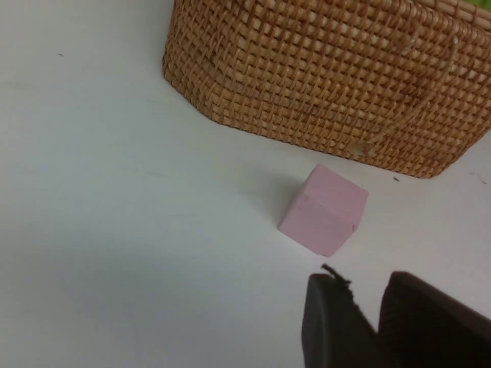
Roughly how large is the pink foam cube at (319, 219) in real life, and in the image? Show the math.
Actual size ≈ 4.6 cm
Edge pixels: (305, 246), (344, 178)
Apparent size = √((344 − 305)² + (246 − 178)²) = 78 px
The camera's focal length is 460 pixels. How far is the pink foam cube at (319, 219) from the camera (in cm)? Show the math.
Depth = focal length × actual size ÷ apparent size = 460 × 4.6 ÷ 78 = 27.1 cm
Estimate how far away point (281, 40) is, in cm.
28.2
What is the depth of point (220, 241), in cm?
25.7
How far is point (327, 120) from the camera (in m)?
0.325
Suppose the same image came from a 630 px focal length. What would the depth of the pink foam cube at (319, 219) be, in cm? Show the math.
Depth = focal length × actual size ÷ apparent size = 630 × 4.6 ÷ 78 = 37.2 cm
